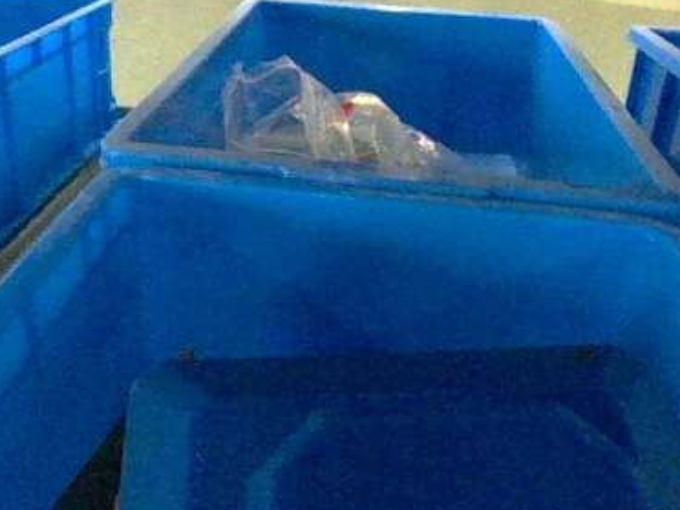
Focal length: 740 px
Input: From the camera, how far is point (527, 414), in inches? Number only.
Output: 2.6
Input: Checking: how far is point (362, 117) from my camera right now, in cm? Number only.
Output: 73.7
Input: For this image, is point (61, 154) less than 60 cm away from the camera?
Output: No.
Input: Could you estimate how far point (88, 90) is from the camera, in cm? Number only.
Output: 81.7
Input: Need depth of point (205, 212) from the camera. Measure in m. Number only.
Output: 0.426
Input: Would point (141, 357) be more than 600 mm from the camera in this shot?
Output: No.
